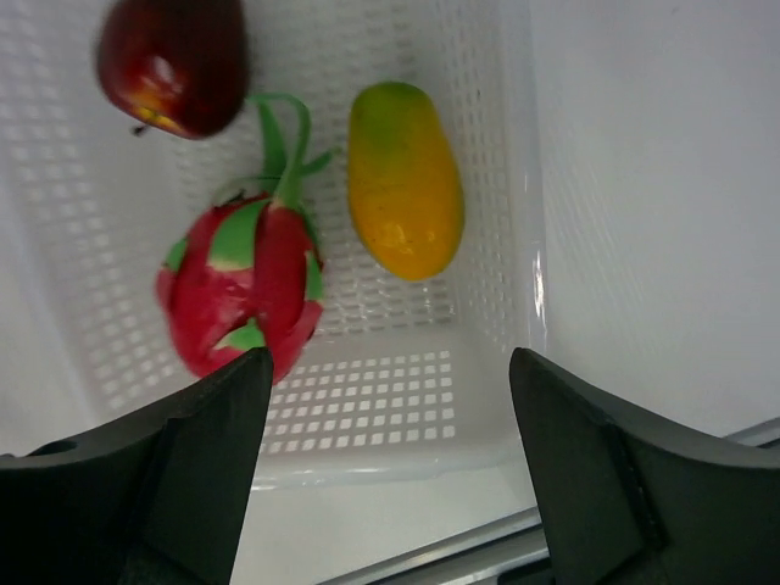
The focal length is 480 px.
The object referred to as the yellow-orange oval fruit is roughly 10 centimetres long.
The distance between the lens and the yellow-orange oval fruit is 24 centimetres.
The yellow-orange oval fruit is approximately 6 centimetres in width.
